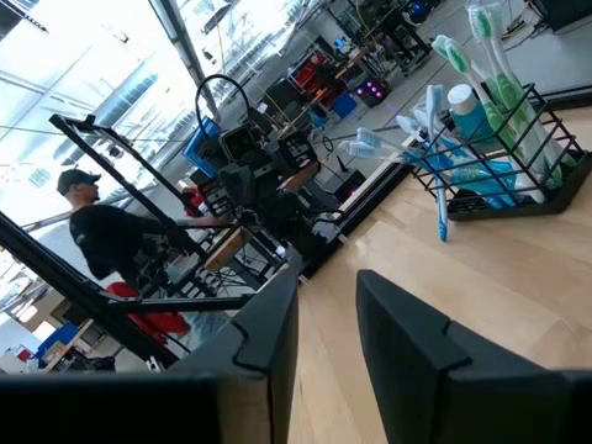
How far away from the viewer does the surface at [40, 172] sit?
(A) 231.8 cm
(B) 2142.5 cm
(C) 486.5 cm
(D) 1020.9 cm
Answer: (C)
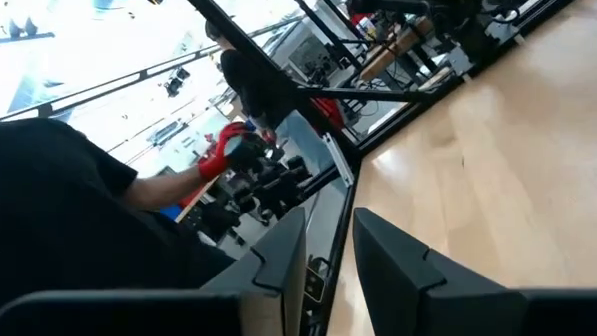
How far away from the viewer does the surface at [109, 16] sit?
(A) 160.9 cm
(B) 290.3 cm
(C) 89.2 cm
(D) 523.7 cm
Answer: (B)
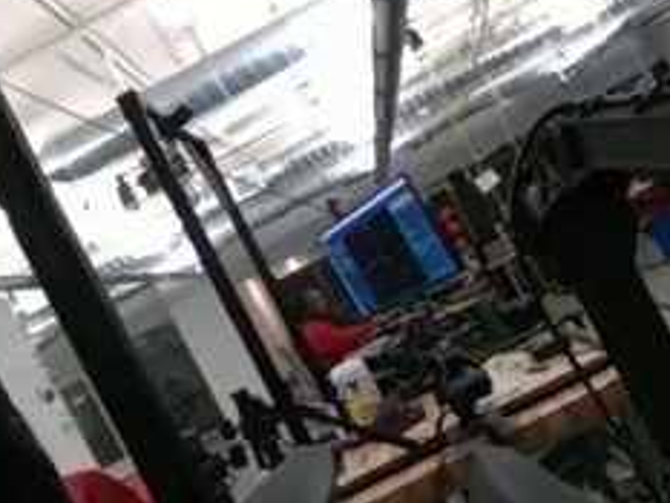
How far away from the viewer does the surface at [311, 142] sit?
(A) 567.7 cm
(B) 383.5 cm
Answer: (A)
